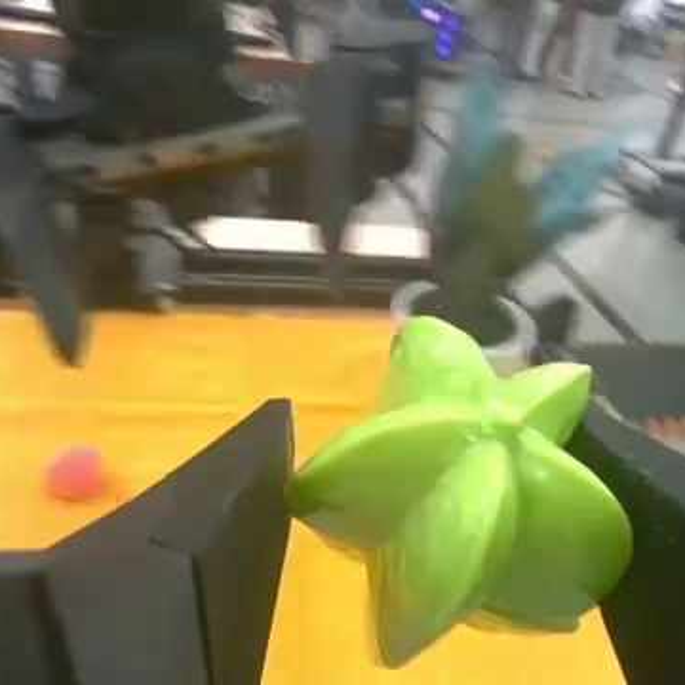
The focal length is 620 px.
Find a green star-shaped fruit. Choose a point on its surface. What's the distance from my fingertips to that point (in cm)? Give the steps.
Where the fingertips would meet: pixel (416, 447), depth ≈ 10.9 cm
Green star-shaped fruit: pixel (446, 488), depth ≈ 8.3 cm
Forward = object depth − fingertip depth = 8.3 − 10.9 = -2.6 cm
Right of the fingertips ≈ 0.2 cm
Down from the fingertips ≈ 0.1 cm
Distance = √(forward² + right² + down²) = √((-2.6)² + 0.2² + 0.1²) = 2.6 cm
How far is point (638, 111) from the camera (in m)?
4.000
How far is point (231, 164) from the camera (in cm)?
22.1
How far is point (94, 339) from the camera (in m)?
0.483
